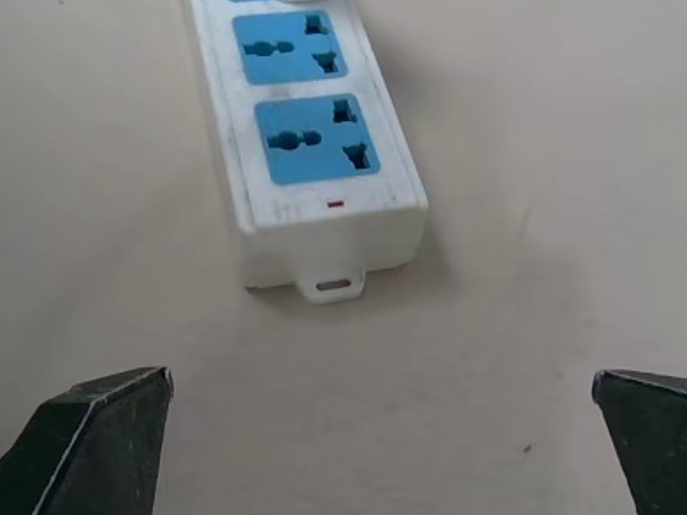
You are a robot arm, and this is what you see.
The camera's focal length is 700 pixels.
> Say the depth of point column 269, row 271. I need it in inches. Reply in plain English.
It's about 8.4 in away.
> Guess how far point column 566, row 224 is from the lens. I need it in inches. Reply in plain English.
Around 10.0 in.
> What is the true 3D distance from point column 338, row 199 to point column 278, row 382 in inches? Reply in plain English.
I'd say 2.2 in.
